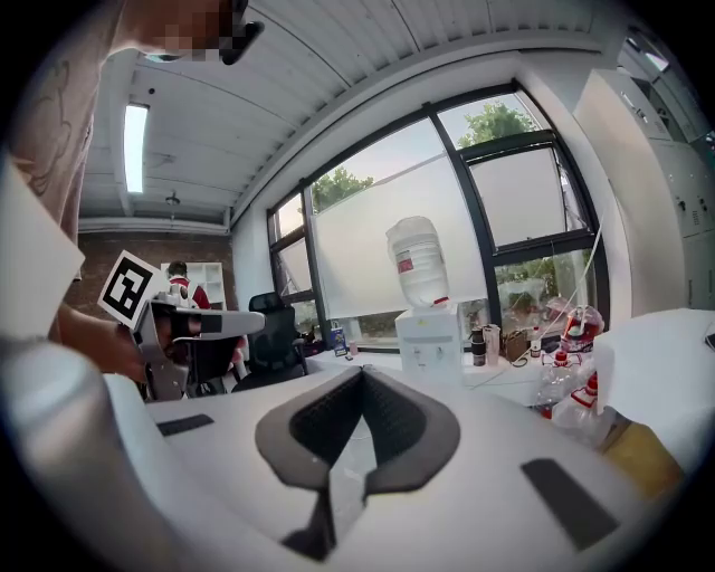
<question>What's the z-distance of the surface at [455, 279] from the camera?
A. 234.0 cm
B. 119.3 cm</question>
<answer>B. 119.3 cm</answer>
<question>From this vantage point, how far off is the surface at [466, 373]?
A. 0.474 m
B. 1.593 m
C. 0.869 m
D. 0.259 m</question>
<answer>C. 0.869 m</answer>
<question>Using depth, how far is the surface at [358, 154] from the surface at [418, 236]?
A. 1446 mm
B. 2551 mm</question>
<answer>A. 1446 mm</answer>
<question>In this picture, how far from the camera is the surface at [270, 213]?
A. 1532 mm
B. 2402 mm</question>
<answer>B. 2402 mm</answer>
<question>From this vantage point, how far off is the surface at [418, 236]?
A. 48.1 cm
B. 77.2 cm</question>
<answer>B. 77.2 cm</answer>
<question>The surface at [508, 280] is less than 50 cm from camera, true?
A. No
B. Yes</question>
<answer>A. No</answer>
